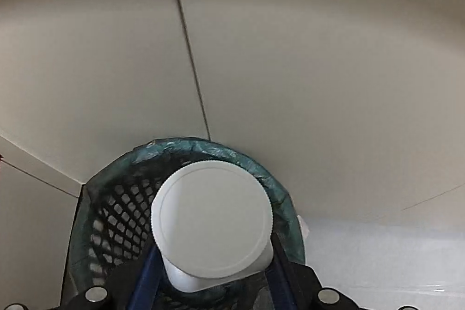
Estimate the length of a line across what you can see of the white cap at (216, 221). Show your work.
Real size: about 3.7 cm
Edges: (154, 239), (270, 206)
Apparent size = sqrt((270 - 154)^2 + (239 - 206)^2) = 121 px
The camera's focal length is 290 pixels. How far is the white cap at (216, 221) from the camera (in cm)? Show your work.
Distance from the camera = focal length * real size / apparent size = 290 * 3.7 / 121 = 8.9 cm
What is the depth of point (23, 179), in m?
0.543
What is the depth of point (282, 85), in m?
0.208
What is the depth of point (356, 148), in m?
0.279
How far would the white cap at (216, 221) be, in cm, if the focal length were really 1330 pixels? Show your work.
Distance from the camera = focal length * real size / apparent size = 1330 * 3.7 / 121 = 40.7 cm
